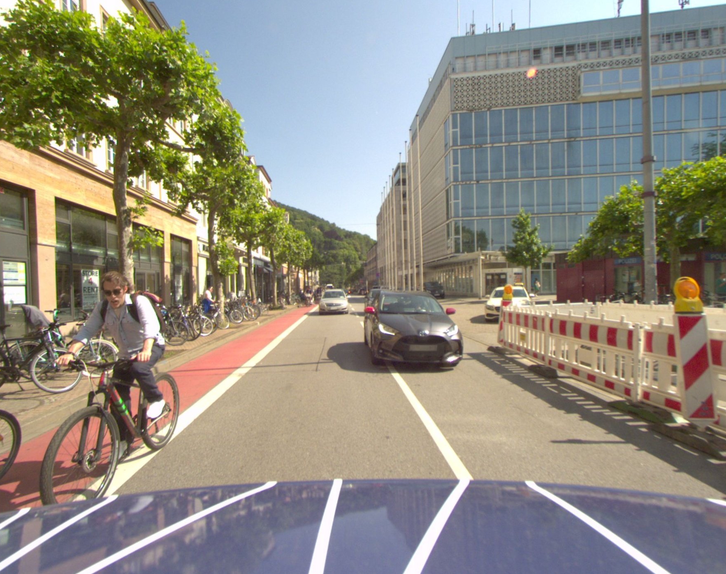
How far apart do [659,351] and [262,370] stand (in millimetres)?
6506

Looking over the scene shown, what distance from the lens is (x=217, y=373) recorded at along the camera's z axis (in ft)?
24.8

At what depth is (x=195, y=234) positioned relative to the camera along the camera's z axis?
23370 millimetres

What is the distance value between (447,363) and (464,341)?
471 centimetres

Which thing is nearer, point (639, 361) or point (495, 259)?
point (639, 361)

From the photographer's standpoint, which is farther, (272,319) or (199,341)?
(272,319)

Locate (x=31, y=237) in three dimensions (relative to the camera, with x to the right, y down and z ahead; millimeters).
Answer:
(-9917, -1471, 10524)

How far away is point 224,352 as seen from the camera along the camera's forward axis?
1030cm

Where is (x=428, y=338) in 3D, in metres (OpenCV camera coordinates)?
(1.27, 1.03, 7.49)

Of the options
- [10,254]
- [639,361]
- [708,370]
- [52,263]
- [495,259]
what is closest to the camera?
[708,370]

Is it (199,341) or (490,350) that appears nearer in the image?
(490,350)

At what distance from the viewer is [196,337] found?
12258 millimetres

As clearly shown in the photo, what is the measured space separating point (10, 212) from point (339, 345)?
34.4 ft

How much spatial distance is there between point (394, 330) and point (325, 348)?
312 centimetres

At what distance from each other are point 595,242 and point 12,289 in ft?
74.6

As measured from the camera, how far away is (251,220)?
18922mm

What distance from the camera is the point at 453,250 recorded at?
44830 millimetres

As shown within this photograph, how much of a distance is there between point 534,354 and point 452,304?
22811 millimetres

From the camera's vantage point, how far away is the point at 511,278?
37666 mm

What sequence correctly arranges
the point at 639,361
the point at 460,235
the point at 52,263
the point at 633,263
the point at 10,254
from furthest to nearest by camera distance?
the point at 460,235, the point at 633,263, the point at 52,263, the point at 10,254, the point at 639,361

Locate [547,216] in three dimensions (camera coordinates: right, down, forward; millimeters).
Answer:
(20643, -7927, 43990)

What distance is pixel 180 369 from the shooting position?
8095 millimetres

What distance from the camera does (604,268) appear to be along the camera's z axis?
74.2 feet
